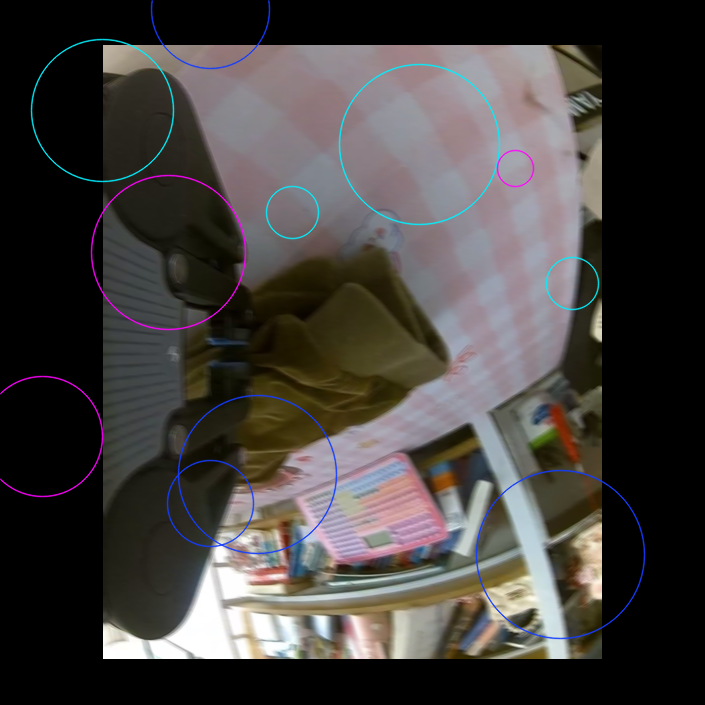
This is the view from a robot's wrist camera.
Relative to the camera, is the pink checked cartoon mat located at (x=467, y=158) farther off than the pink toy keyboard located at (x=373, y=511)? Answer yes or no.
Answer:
no
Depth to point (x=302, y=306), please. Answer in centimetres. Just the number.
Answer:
15.0
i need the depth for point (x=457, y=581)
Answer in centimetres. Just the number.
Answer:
46.1
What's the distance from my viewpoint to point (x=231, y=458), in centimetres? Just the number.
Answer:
8.5
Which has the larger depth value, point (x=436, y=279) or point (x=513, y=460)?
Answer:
point (x=513, y=460)
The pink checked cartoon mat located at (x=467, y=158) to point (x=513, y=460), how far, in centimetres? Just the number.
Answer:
51.7
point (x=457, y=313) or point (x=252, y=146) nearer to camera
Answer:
point (x=252, y=146)
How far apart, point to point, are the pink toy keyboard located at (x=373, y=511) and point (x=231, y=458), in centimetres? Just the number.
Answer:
56.3
